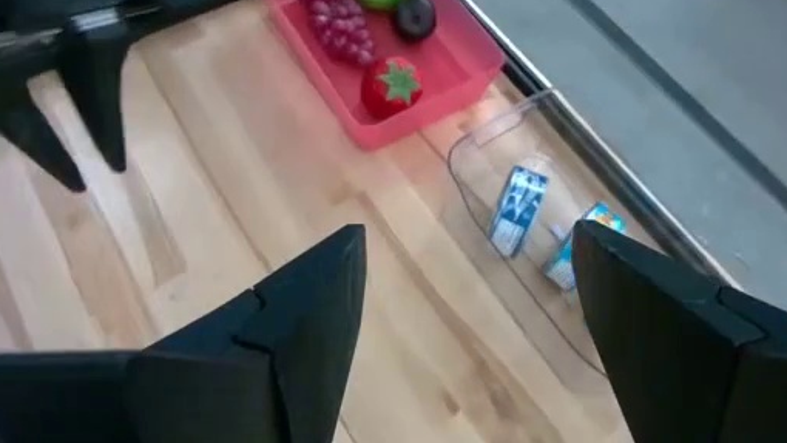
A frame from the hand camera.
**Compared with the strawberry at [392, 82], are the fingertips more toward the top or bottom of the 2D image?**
bottom

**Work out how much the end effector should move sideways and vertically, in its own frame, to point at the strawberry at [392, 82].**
left by 0.053 m and down by 0.047 m

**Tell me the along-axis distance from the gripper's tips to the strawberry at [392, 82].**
0.416 m

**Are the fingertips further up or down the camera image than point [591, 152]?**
down

